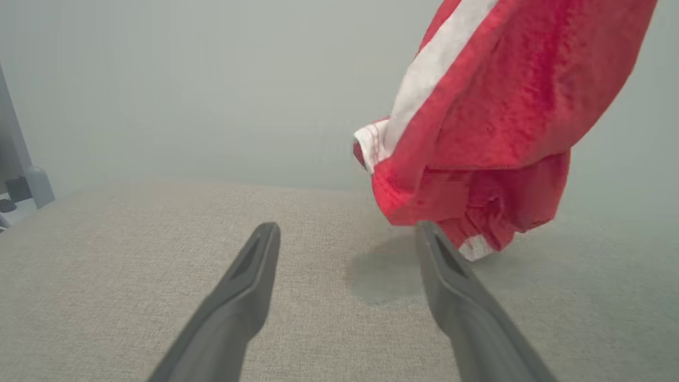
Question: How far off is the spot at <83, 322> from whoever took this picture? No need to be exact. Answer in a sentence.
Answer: The estimated depth of the spot at <83, 322> from the camera is 9 inches.

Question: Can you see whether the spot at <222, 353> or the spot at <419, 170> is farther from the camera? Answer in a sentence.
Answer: Comparing how far the spot at <222, 353> and the spot at <419, 170> are from the camera, the farther is the spot at <419, 170>.

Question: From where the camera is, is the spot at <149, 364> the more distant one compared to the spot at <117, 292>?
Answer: Nope

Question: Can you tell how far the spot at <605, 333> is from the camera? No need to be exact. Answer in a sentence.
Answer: Along the camera's viewing axis, the spot at <605, 333> is 10 inches out.

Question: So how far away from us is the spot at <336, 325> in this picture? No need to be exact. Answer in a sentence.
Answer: The scene depth at the spot at <336, 325> is 10 inches.

